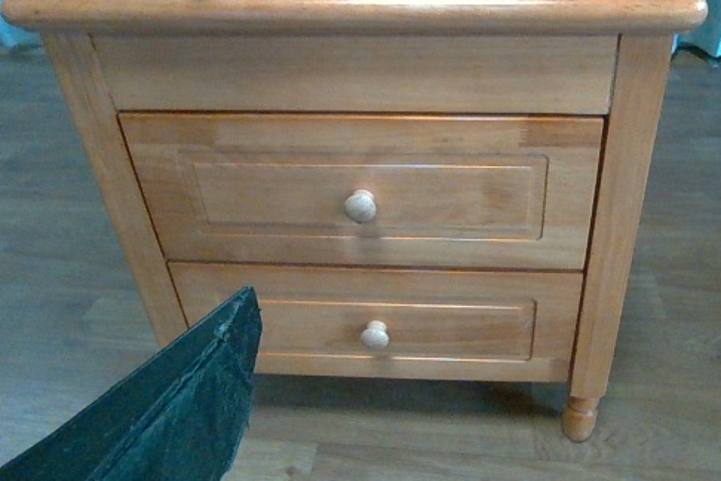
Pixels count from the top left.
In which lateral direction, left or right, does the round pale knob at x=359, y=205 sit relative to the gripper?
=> left
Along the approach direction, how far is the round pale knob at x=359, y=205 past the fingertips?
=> approx. 306 millimeters
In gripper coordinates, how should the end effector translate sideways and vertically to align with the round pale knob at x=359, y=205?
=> left 75 millimeters, down 184 millimeters
